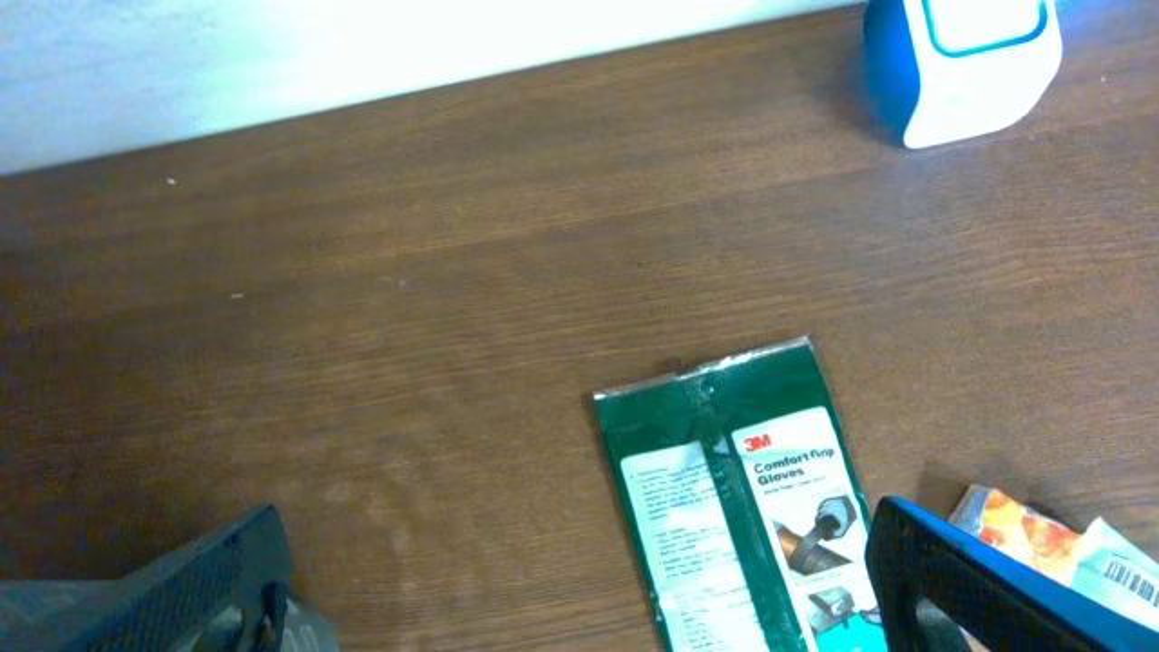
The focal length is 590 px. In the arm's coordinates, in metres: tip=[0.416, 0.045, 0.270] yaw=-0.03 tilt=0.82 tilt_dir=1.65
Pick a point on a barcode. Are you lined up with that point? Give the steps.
Barcode: pixel (1120, 573)
Going straight down, the gripper lands at: (628, 542)
Offset right in the image ~ 0.255 m
Offset up in the image ~ -0.012 m
Image right, in the arm's axes = (cos(yaw), sin(yaw)) = (cos(-0.03), sin(-0.03)) = (1.000, -0.030)
Image up, in the arm's axes = (-sin(yaw), cos(yaw)) = (0.030, 1.000)
Move = offset right * image right + offset up * image up = 0.255 * (1.000, -0.030) + (-0.012) * (0.030, 1.000) = (0.255, -0.020) m
Goal = tip + move = (0.416, 0.045) + (0.255, -0.020) = (0.671, 0.025) m
Length of the move = sqrt(0.255**2 + (-0.020)**2) = 0.256 m
Lined up (within 0.02 m)? 0.256 >= 0.02, so no
